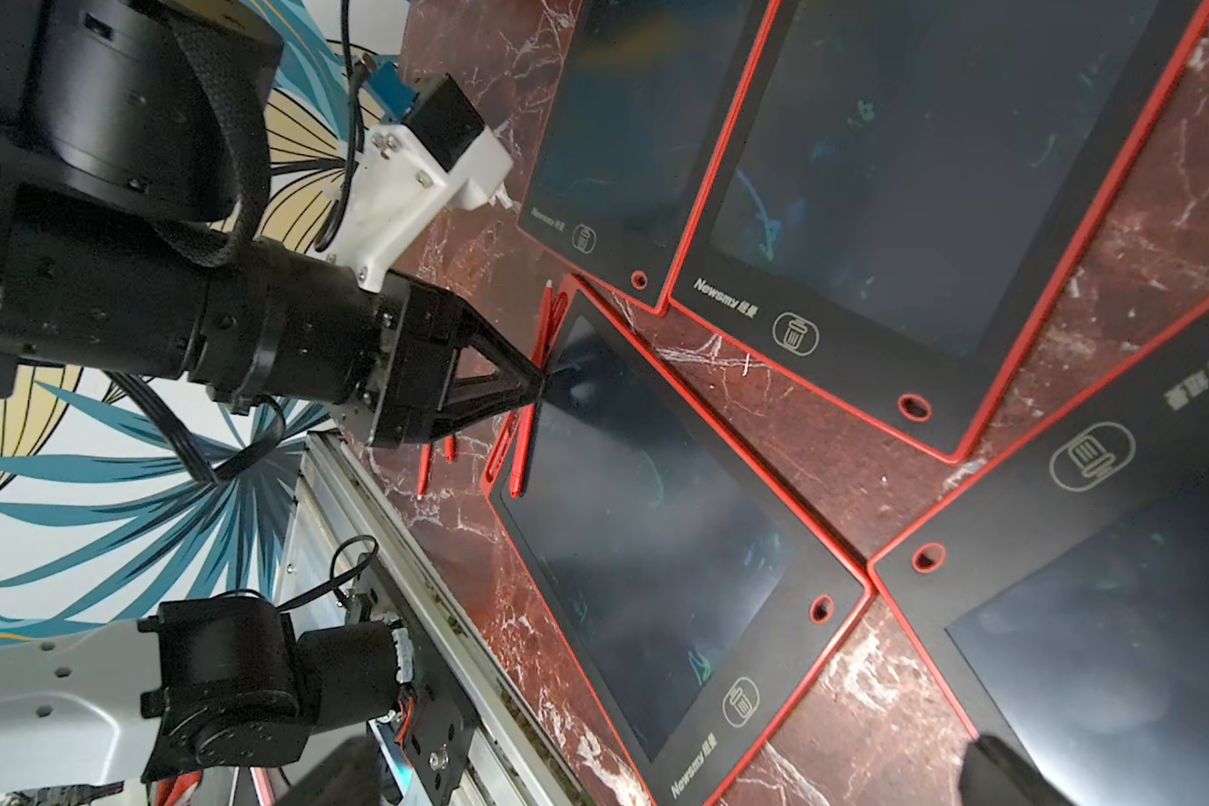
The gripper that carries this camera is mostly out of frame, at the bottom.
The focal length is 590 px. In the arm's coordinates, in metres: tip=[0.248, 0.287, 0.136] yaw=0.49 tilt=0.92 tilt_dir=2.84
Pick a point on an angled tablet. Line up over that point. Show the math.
Angled tablet: at (707, 593)
Going straight down, the gripper lands at: (933, 648)
Offset right in the image ≈ -0.091 m
Offset up in the image ≈ 0.008 m
Image right, in the arm's axes = (cos(yaw), sin(yaw)) = (cos(0.49), sin(0.49)) = (0.882, 0.471)
Image up, in the arm's axes = (-sin(yaw), cos(yaw)) = (-0.471, 0.882)
Move = offset right × image right + offset up × image up = -0.091 × (0.882, 0.471) + 0.008 × (-0.471, 0.882) = (-0.084, -0.036) m
Target = tip + move = (0.248, 0.287) + (-0.084, -0.036) = (0.164, 0.251) m
Distance to move = √((-0.084)² + (-0.036)²) = 0.091 m
Lined up before the move (within 0.02 m)? 0.091 ≥ 0.02, so no
